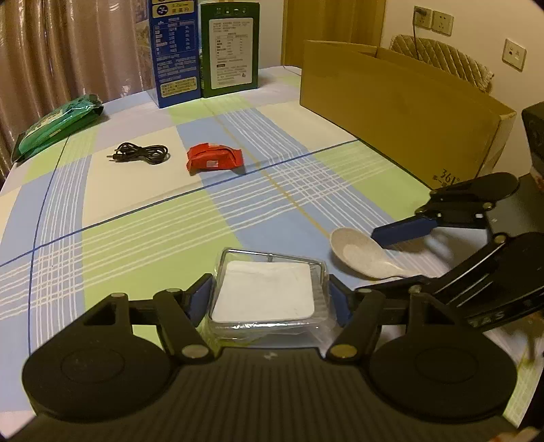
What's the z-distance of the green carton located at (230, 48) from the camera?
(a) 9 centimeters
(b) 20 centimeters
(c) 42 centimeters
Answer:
c
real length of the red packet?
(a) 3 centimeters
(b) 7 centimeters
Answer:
b
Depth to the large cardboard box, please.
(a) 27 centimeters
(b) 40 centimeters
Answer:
a
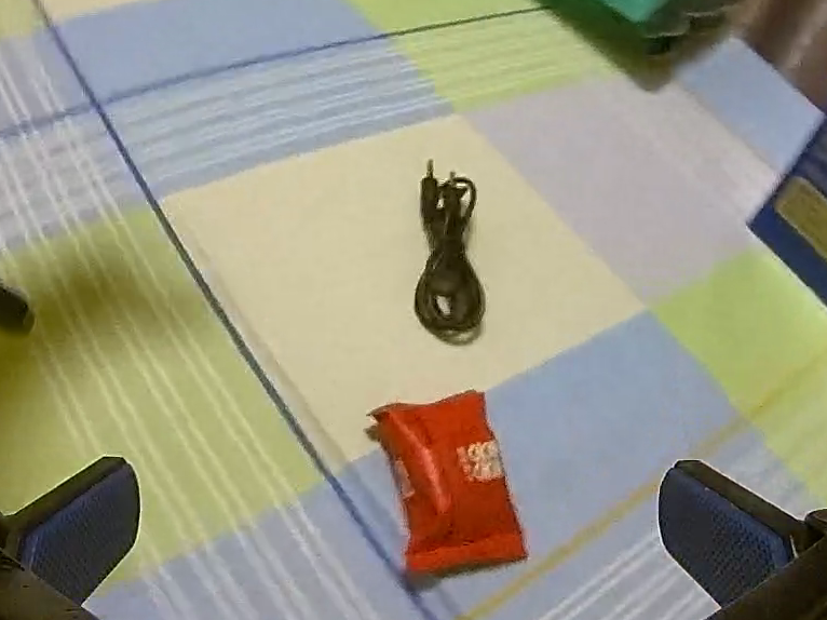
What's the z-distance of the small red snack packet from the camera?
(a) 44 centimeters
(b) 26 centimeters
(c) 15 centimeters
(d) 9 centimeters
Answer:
b
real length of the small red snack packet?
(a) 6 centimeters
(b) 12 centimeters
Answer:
a
